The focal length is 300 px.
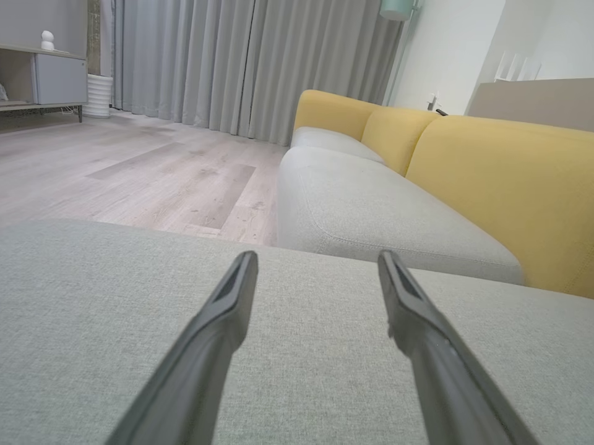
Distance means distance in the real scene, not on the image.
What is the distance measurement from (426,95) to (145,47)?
2.933 m

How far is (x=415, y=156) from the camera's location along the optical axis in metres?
1.567

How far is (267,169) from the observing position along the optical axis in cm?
241.7

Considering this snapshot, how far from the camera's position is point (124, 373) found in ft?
0.657

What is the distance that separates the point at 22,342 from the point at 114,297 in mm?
69

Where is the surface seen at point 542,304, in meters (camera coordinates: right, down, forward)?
(0.369, 0.123, 0.417)

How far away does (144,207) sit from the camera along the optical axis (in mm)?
1319

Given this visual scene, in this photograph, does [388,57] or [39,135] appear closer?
[39,135]

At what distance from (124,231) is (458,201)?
1076 millimetres

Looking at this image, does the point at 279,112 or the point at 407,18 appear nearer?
the point at 407,18

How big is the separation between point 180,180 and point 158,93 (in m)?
2.290

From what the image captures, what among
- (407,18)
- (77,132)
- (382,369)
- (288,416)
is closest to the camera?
(288,416)

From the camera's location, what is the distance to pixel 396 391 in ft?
0.720

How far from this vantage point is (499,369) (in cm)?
25.9

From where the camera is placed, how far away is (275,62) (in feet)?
11.054

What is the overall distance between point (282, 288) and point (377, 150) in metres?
2.047

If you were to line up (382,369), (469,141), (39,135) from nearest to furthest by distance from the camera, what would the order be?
(382,369)
(469,141)
(39,135)

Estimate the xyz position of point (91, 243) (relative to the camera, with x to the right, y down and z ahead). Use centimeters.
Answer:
(-23.6, 2.5, 35.5)

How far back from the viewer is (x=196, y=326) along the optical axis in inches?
2.94

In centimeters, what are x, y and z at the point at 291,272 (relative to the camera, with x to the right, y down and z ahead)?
(-0.7, 6.0, 36.5)

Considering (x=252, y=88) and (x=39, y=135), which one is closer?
(x=39, y=135)

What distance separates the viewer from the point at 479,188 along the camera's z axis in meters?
0.991

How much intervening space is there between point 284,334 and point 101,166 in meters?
1.808
